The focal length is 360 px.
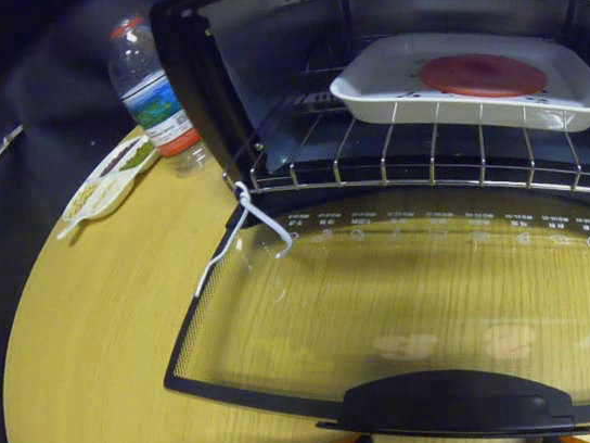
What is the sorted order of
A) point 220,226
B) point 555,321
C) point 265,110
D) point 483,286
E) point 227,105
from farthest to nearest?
point 220,226 → point 265,110 → point 227,105 → point 483,286 → point 555,321

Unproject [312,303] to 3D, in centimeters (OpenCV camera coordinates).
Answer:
(0.9, 4.9, 18.5)

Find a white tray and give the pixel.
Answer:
(383, 89)

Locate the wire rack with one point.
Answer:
(448, 166)

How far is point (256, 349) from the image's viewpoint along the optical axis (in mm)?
178

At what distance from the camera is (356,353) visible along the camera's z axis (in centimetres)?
15.5

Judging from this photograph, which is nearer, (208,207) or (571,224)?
(571,224)

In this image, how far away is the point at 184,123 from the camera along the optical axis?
0.29 metres

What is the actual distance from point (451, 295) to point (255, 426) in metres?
0.12

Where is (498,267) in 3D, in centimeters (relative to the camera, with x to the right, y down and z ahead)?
(10.3, 2.5, 15.9)

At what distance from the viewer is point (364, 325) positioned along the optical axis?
6.44 inches

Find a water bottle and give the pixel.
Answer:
(152, 100)

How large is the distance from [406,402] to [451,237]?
119 millimetres

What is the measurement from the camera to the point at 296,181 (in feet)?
0.64

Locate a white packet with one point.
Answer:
(106, 181)

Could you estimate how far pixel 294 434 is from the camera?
5.46 inches

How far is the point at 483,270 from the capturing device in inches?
6.33

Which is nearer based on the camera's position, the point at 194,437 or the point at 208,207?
the point at 194,437

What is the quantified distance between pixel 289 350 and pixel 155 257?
164mm

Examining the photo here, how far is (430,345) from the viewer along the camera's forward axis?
142mm
